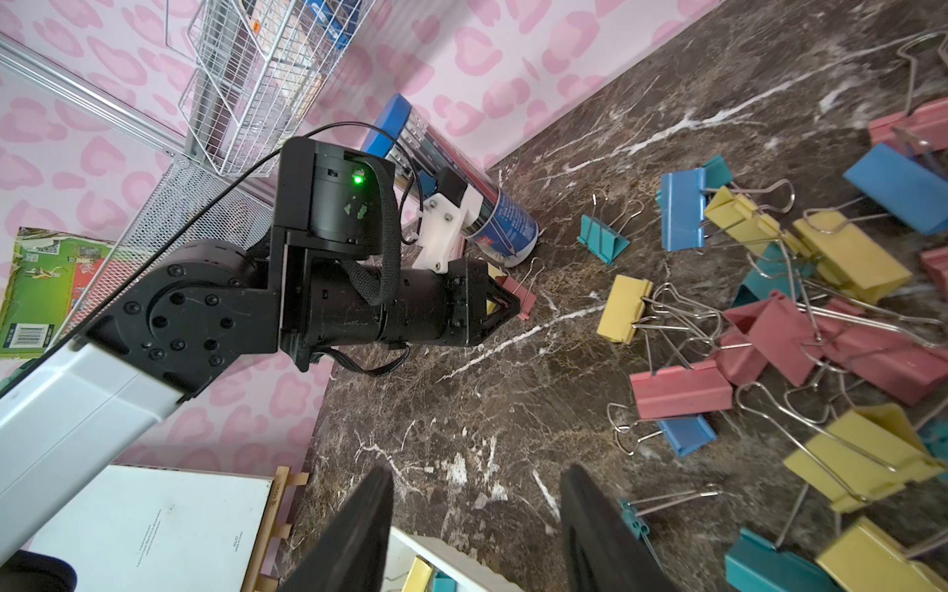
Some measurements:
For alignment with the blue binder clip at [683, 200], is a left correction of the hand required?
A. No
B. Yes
A. No
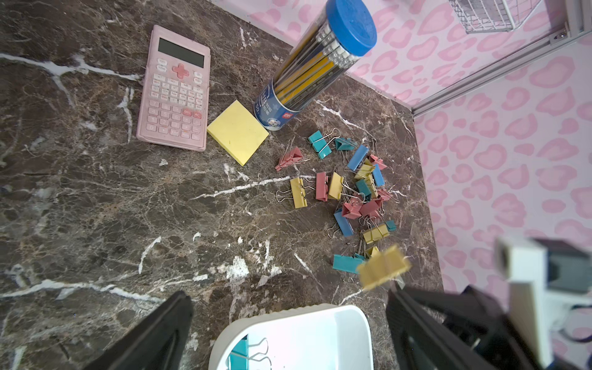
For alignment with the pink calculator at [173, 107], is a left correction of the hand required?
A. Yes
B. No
A. Yes
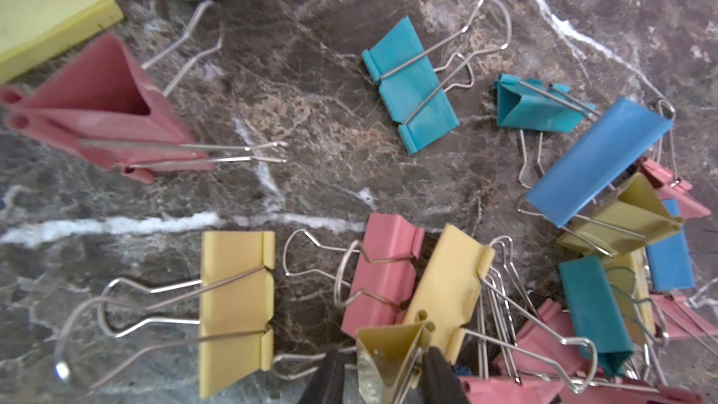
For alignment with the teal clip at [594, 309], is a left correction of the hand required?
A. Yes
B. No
B. No
